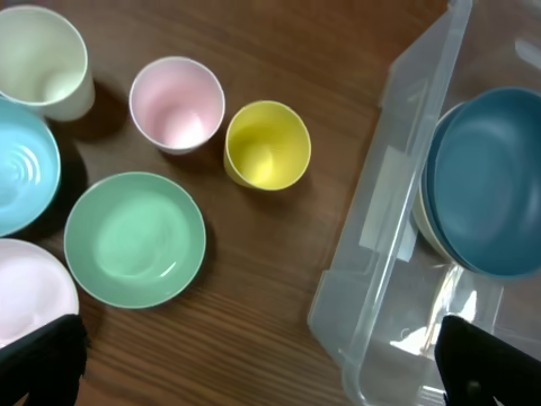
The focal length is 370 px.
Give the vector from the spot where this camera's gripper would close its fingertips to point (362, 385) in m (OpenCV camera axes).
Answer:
(0.075, 0.109, 0.192)

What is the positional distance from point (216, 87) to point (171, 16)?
0.137 metres

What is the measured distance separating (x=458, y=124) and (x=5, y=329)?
50.0 centimetres

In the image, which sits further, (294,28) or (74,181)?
(294,28)

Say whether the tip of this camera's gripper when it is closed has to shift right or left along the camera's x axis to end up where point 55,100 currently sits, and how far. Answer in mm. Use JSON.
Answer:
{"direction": "left", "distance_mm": 162}

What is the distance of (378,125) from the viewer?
0.423 meters

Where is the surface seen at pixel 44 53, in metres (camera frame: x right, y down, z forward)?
(-0.201, -0.133, 0.318)

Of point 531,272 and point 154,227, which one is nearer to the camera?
point 154,227

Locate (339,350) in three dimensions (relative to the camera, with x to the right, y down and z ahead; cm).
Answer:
(5.5, 11.8, 29.4)

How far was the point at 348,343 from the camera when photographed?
0.281m

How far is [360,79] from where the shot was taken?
43.4cm

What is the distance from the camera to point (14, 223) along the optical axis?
0.317 meters

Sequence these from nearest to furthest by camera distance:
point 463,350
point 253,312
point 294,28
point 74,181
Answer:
point 463,350
point 74,181
point 253,312
point 294,28

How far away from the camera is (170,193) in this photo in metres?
0.347

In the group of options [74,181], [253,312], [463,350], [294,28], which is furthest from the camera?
[294,28]

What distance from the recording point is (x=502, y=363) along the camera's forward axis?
0.232ft

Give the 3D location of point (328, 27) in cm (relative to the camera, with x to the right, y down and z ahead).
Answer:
(6.8, -20.5, 42.8)

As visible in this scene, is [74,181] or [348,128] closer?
[74,181]

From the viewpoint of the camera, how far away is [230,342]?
37.7cm

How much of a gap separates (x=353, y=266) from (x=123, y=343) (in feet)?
0.764

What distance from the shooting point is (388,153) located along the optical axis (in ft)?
1.163

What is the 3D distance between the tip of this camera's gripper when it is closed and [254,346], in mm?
311

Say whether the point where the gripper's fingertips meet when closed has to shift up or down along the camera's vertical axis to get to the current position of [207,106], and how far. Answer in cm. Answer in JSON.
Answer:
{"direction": "up", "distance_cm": 12.5}

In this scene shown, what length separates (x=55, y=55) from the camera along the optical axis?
12.76 inches

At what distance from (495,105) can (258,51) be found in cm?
26.5

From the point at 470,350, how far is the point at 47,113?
1.119ft

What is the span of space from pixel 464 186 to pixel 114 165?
389mm
